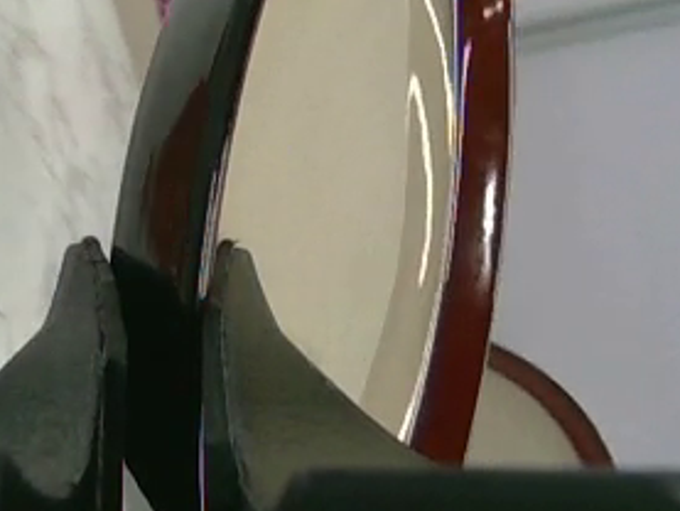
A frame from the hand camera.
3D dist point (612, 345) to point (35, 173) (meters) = 0.714
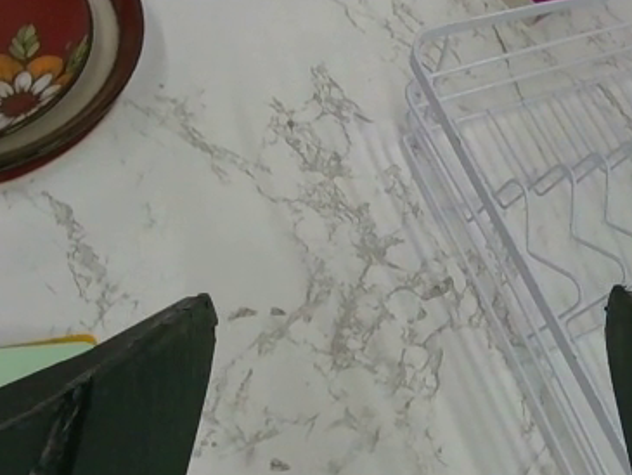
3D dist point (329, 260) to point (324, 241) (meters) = 0.013
